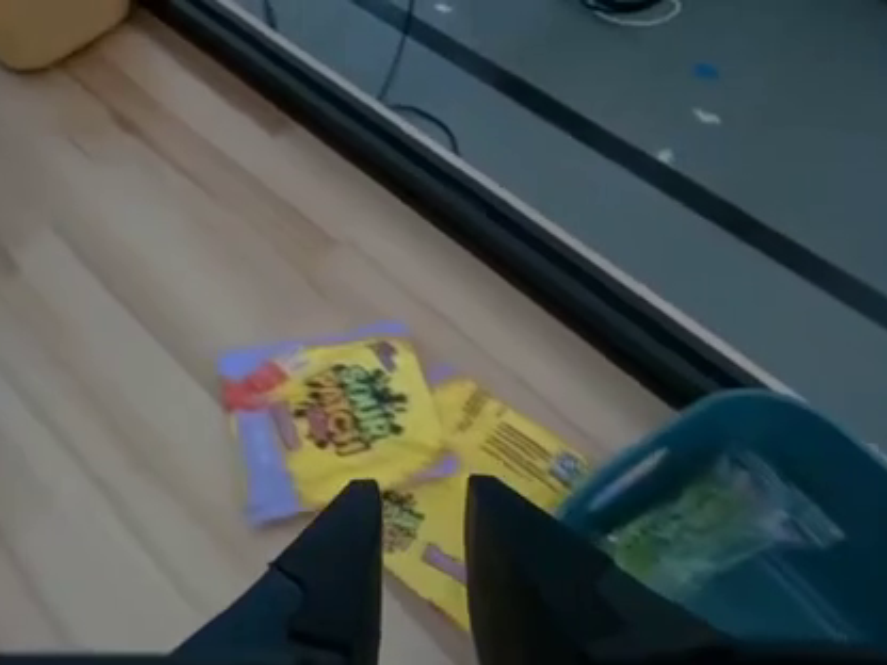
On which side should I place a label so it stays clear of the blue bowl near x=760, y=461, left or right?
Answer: left
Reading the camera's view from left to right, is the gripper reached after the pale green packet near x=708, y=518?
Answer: no
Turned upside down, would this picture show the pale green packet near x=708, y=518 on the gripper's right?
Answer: no
